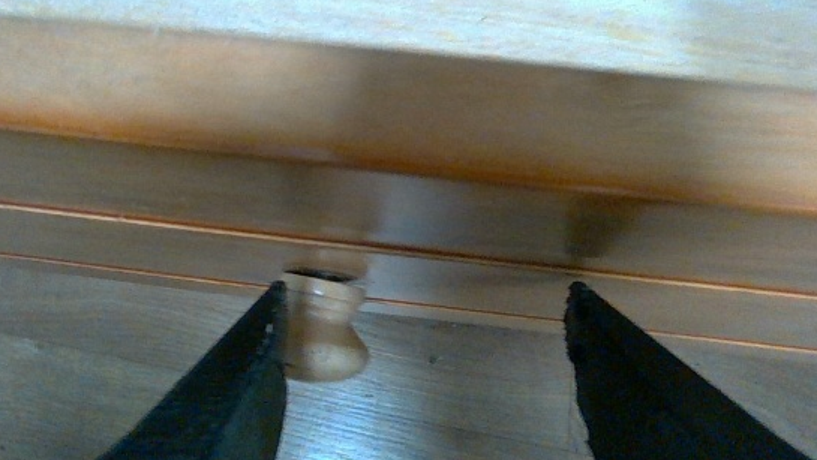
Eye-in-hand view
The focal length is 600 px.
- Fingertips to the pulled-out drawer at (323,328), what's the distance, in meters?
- 0.017 meters
